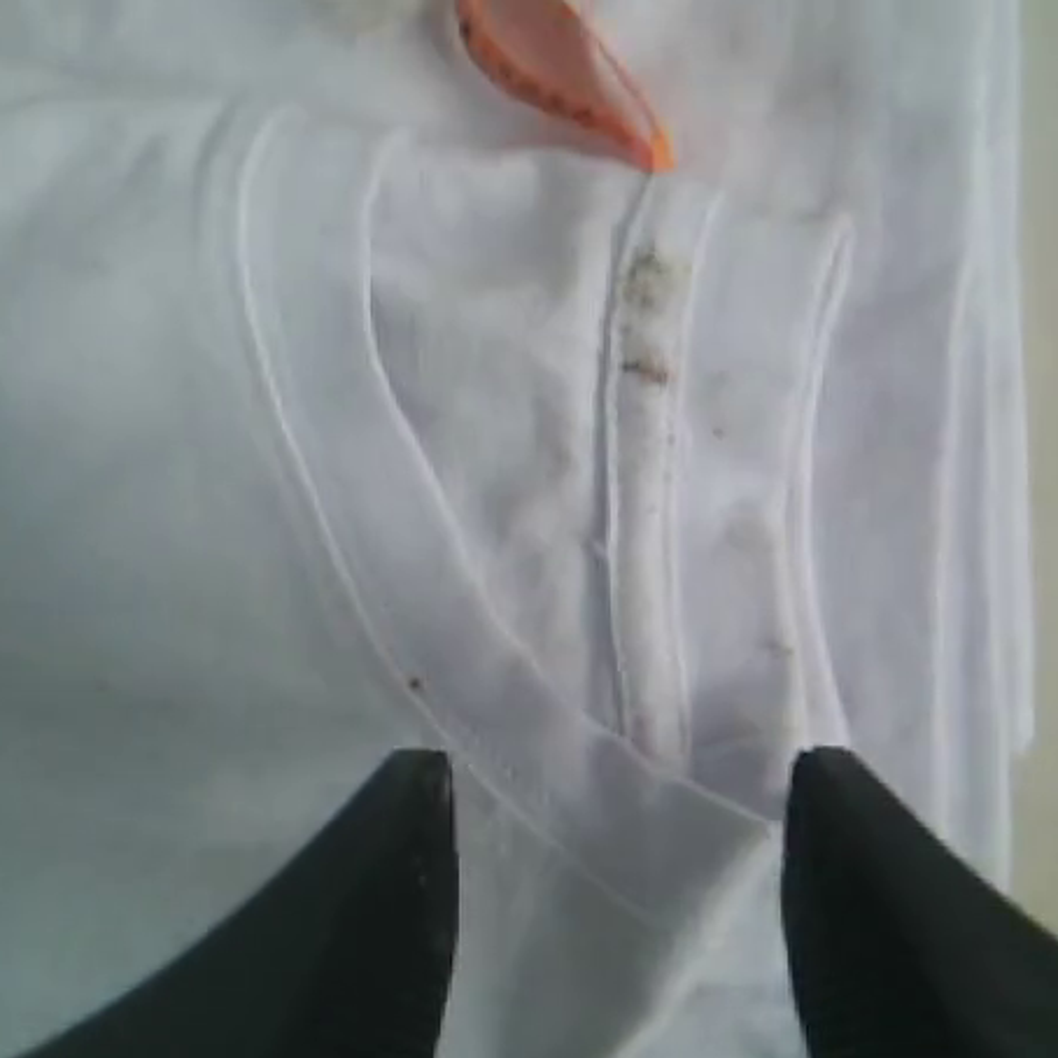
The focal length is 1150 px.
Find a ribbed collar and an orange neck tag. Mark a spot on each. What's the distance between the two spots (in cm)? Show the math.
Ribbed collar: at (642, 467), depth ≈ 18.0 cm
Orange neck tag: at (553, 71), depth ≈ 18.9 cm
Gap across the image ≈ 6.7 cm
Depth gap = 18.9 - 18.0 = 0.9 cm
Total distance = √(gap across the image² + depth gap²) = √(6.7² + 0.9²) = 6.8 cm
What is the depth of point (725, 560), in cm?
17.9
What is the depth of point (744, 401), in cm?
17.9
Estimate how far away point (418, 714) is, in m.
0.19
